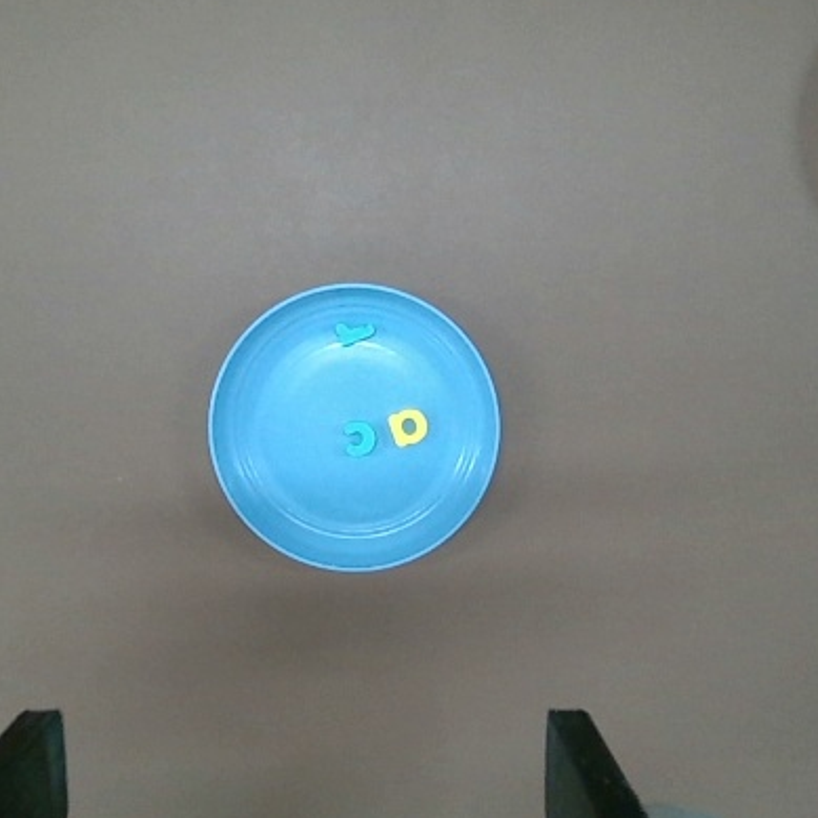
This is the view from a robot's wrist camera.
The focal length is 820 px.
Question: Guess how far the blue plate at <356, 425> is from the lens.
Answer: 22.4 inches

Question: How far do you have to raise or lower the gripper, in its own frame, to point straight at the blue plate at <356, 425>?
Answer: 0.9 inches up

Question: In the left-right direction, how far is the blue plate at <356, 425> from the fingers?
Answer: 0.3 inches right

